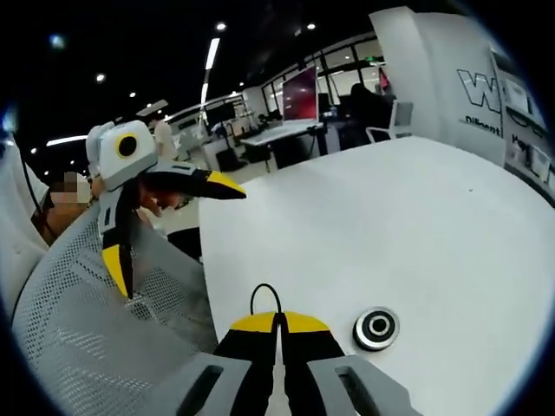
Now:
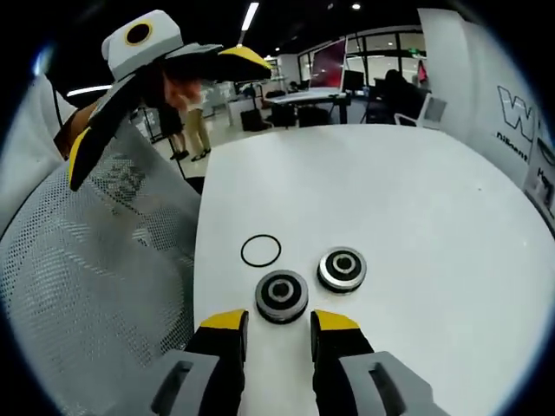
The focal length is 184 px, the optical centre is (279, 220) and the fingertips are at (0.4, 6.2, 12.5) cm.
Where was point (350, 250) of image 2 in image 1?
[382, 309]
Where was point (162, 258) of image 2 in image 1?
[173, 334]
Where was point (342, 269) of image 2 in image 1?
[378, 332]
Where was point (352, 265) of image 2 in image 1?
[387, 325]
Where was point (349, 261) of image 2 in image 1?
[383, 322]
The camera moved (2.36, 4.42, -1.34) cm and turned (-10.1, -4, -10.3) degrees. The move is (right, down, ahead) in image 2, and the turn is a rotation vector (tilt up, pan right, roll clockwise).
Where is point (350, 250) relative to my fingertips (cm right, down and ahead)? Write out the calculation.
Match in image 1: (382, 309)
Lens distortion: too large to triangulate
Depth by eye ≈ 15.5 cm
Right of the camera ≈ 6.4 cm
Down from the camera ≈ 2.7 cm
Offset = (right, down, depth) − fingertips = (6.4, 2.7, 15.5) − (0.4, 6.2, 12.5) = (6.0, -3.5, 3.0) cm
Would closing now pinch that exact spot? no
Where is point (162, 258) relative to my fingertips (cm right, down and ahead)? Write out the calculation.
Match in image 1: (173, 334)
Lens distortion: too large to triangulate
Depth by eye ≈ 17.8 cm
Right of the camera ≈ -13.5 cm
Down from the camera ≈ 4.4 cm
Offset = (right, down, depth) − fingertips = (-13.5, 4.4, 17.8) − (0.4, 6.2, 12.5) = (-13.9, -1.8, 5.3) cm
Would closing now pinch that exact spot? no
